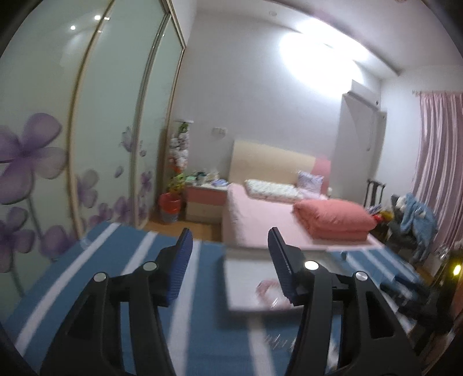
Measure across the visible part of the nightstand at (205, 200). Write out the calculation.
Real span: about 46.3 cm
Edge pixels: (204, 222), (207, 183)
Apparent span = sqrt((207 - 204)^2 + (222 - 183)^2) = 39 px
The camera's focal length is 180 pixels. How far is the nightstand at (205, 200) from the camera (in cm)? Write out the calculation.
Depth = focal length * real span / apparent span = 180 * 46.3 / 39 = 213.7 cm
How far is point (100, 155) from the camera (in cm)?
85.2
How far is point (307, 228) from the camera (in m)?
1.36
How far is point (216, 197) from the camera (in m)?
2.02
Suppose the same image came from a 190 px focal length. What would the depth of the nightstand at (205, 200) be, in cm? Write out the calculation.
Depth = focal length * real span / apparent span = 190 * 46.3 / 39 = 225.6 cm
